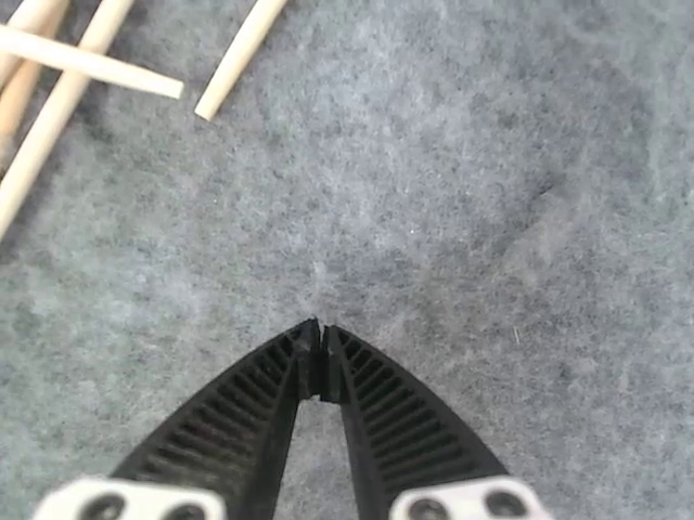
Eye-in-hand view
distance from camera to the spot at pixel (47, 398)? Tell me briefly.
Depth: 12.9 centimetres.

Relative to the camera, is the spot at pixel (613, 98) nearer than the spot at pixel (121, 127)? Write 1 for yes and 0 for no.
0

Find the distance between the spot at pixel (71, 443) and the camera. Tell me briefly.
Roughly 13.2 centimetres.

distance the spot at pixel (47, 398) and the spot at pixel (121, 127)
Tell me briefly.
It's about 7.4 centimetres.

